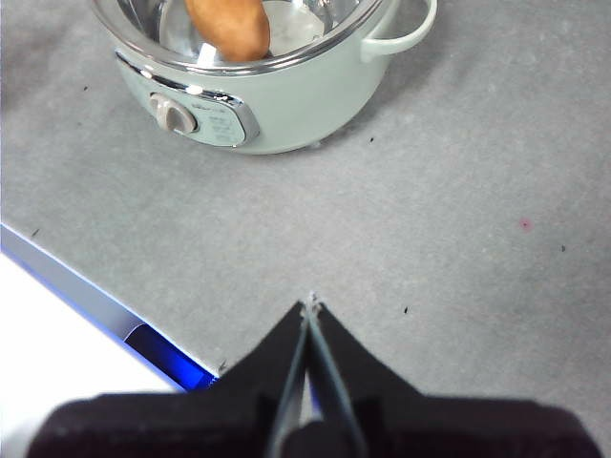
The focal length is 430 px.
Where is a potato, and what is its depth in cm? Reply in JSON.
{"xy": [234, 26], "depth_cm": 33.8}
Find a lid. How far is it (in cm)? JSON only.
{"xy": [158, 29], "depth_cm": 41.1}
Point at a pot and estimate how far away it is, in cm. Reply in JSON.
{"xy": [281, 102], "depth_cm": 32.3}
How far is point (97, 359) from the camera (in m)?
0.37
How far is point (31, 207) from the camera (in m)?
0.41
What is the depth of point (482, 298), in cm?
36.8
